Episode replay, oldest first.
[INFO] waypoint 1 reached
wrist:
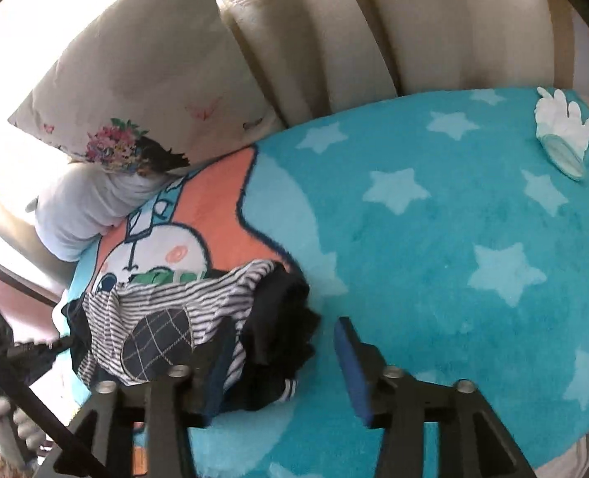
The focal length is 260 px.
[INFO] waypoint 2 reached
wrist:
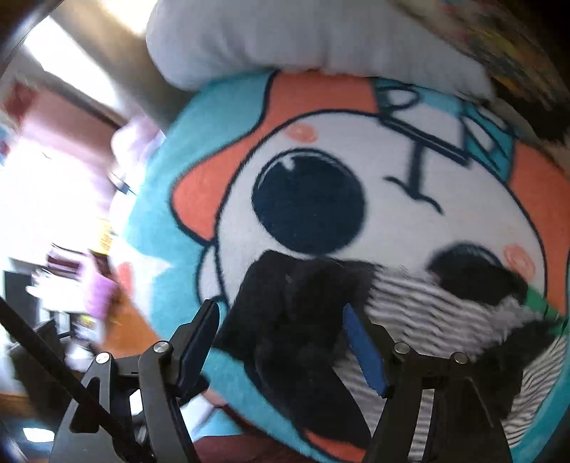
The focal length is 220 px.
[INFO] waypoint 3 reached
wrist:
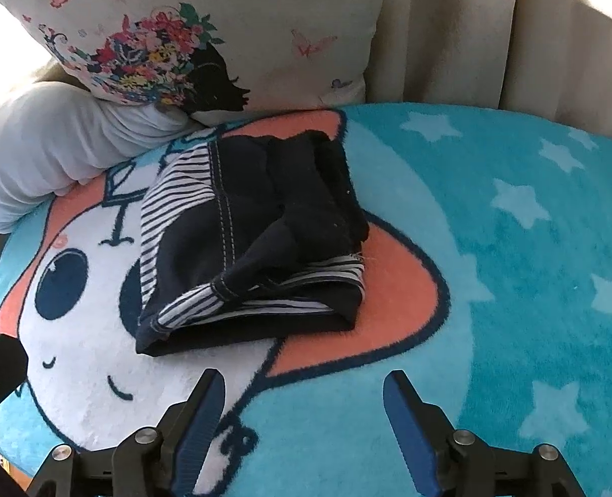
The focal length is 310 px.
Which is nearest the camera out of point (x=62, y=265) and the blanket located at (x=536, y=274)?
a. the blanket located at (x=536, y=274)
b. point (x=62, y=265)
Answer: a
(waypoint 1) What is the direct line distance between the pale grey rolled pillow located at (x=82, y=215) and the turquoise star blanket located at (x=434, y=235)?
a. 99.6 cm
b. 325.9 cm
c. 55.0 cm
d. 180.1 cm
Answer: c
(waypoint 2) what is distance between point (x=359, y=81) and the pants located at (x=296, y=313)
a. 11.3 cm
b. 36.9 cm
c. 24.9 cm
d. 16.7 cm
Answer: c
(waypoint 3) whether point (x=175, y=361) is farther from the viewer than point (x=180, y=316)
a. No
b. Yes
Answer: b
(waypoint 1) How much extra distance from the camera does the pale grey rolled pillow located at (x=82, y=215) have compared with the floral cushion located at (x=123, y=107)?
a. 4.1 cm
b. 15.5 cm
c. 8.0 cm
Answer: b
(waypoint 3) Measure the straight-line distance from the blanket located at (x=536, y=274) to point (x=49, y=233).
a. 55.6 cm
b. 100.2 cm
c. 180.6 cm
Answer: a
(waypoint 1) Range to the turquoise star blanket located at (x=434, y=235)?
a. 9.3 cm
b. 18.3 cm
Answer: b
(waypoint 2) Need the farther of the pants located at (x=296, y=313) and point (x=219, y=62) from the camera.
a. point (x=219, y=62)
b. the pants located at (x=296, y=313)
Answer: a
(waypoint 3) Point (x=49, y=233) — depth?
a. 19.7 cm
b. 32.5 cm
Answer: b
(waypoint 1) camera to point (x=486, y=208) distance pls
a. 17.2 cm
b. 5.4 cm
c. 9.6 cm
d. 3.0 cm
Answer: a
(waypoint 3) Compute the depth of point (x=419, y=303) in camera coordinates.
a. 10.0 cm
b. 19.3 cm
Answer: b
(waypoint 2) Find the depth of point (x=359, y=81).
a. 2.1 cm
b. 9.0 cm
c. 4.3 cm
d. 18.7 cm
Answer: d
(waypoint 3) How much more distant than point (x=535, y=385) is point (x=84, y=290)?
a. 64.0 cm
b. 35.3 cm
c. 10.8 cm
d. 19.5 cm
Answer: c
